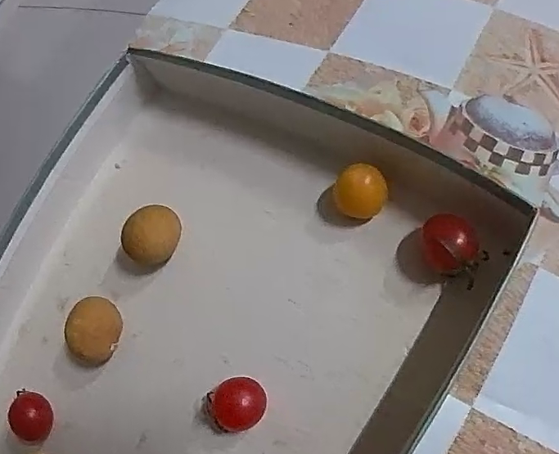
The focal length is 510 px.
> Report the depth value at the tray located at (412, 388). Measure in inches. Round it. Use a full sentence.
Relative to the camera, the tray located at (412, 388) sits at a depth of 7 in.
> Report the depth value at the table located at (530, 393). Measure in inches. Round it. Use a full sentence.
Relative to the camera, the table located at (530, 393) sits at a depth of 7 in.
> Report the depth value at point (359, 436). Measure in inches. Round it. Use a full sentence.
Relative to the camera, point (359, 436) sits at a depth of 7 in.
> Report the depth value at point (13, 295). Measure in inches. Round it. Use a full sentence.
Relative to the camera, point (13, 295) sits at a depth of 10 in.
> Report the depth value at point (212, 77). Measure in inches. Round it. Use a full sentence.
Relative to the camera, point (212, 77) sits at a depth of 9 in.
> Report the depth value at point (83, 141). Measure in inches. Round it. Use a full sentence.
Relative to the camera, point (83, 141) sits at a depth of 10 in.
